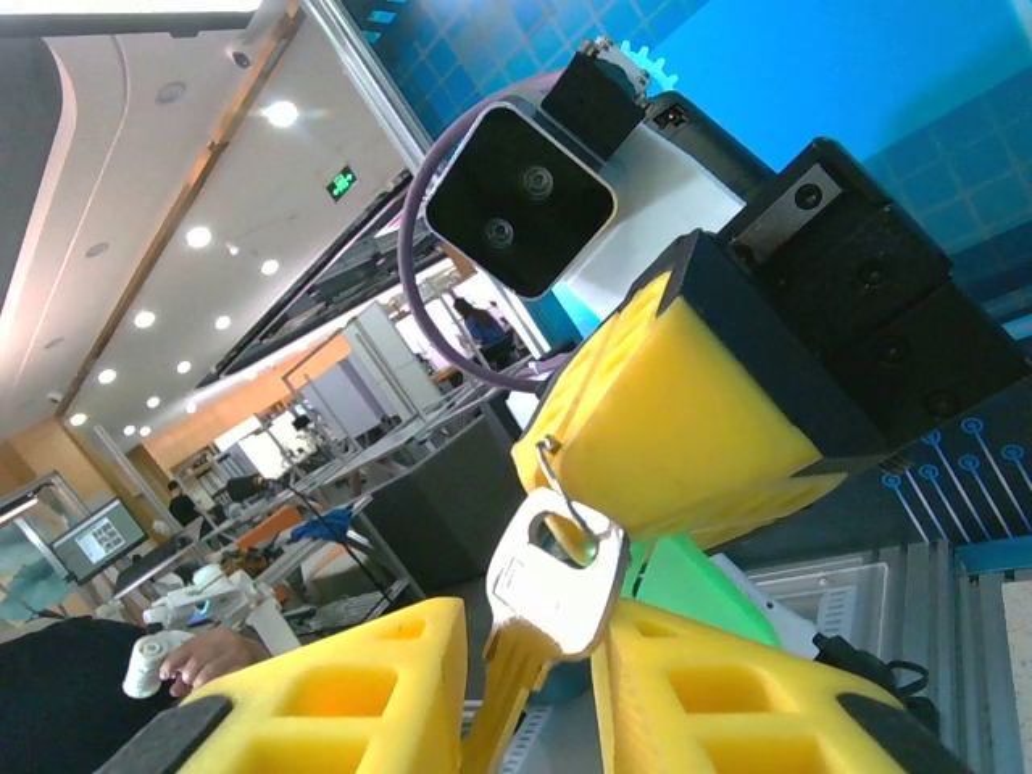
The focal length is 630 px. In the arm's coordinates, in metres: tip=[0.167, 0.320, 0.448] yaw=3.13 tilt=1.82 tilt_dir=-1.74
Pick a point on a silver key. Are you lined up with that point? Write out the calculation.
Silver key: at (558, 574)
Where the gripper would land if it went straight down: (527, 628)
Offset right in the image ≈ 0.009 m
Offset up in the image ≈ 0.000 m
Image right, in the arm's axes = (cos(yaw), sin(yaw)) = (cos(3.13), sin(3.13)) = (-1.000, 0.012)
Image up, in the arm's axes = (-sin(yaw), cos(yaw)) = (-0.012, -1.000)
Move = offset right * image right + offset up * image up = 0.009 * (-1.000, 0.012) + 0.000 * (-0.012, -1.000) = (-0.009, 0.000) m
Goal = tip + move = (0.167, 0.320) + (-0.009, 0.000) = (0.158, 0.320) m
Length of the move = sqrt((-0.009)^2 + 0.000^2) = 0.009 m
Lined up (within 0.02 m)? 0.009 < 0.02, so yes
